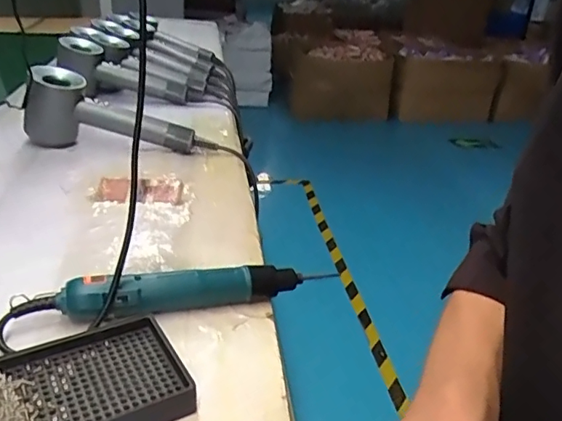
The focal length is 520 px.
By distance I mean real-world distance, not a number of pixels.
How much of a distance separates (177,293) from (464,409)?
0.26 meters

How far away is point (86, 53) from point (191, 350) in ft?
2.72

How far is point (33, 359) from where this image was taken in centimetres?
37.1

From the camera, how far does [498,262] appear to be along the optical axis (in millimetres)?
382

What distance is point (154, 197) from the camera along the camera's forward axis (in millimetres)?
667

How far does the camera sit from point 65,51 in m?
0.98

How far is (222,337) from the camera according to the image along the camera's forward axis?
1.431ft

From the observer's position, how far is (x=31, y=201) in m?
0.63

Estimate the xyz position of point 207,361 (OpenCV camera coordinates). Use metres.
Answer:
(-0.058, 0.120, 0.411)

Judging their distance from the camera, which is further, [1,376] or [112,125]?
[112,125]

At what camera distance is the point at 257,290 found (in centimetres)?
46.9

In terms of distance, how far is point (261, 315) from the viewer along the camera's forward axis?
46.7 cm

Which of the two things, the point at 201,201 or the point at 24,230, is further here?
the point at 201,201

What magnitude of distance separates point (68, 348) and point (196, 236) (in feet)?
0.75

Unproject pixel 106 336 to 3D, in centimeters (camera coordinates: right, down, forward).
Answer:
(-13.4, 9.7, 39.9)

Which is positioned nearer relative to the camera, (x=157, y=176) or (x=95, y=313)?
(x=95, y=313)

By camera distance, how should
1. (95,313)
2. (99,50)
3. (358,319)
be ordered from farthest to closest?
(358,319) → (99,50) → (95,313)

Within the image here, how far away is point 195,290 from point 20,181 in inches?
15.19

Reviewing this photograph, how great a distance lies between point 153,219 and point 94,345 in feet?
0.78

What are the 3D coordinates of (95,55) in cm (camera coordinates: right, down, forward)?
(-38.2, -32.0, 107.0)

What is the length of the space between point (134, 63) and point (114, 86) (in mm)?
106

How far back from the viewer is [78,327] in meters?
0.42

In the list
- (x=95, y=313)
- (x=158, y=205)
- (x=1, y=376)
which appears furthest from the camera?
(x=158, y=205)
